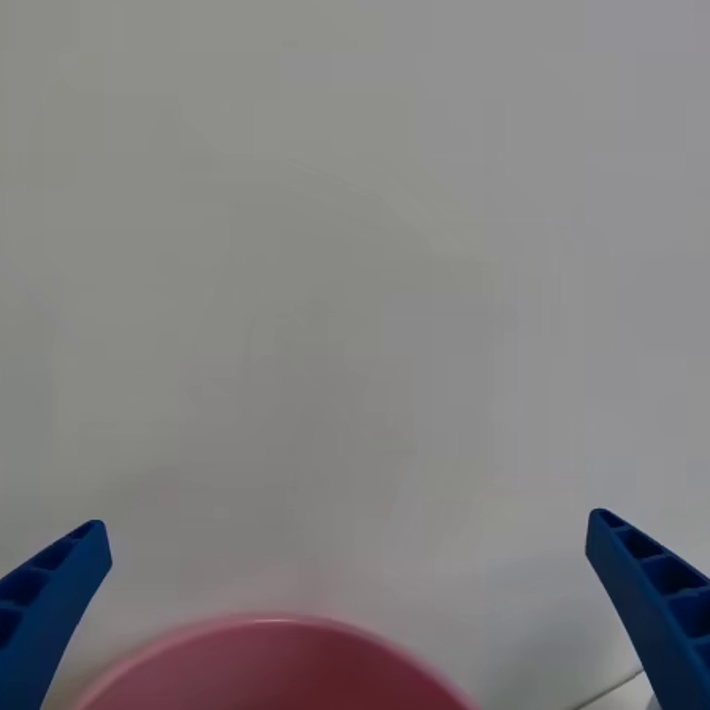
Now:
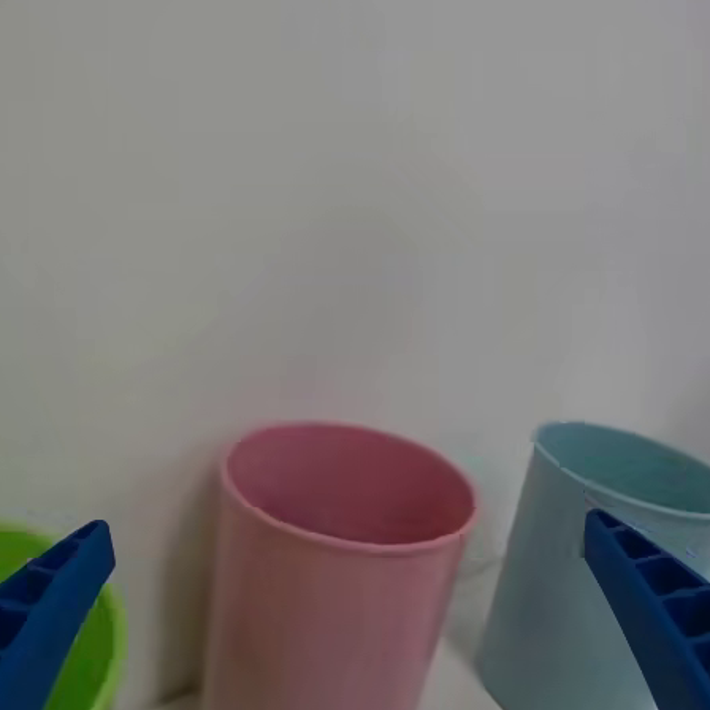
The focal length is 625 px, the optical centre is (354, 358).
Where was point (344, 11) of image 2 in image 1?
out of view
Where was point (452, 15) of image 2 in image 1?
out of view
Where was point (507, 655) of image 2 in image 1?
out of view
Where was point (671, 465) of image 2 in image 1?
out of view
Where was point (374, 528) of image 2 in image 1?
out of view
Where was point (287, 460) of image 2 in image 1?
[206, 695]
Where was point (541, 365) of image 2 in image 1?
[688, 460]
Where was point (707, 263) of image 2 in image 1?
out of view
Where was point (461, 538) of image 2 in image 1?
out of view
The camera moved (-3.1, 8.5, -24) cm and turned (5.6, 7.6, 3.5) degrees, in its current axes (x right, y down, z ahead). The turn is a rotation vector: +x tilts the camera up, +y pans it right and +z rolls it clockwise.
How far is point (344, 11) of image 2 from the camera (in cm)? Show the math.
Same point in image 1: out of view, so can't triangulate
Depth by eye ≈ 39.9 cm
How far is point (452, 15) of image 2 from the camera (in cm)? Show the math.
Same point in image 1: out of view, so can't triangulate
Depth by eye ≈ 45.5 cm
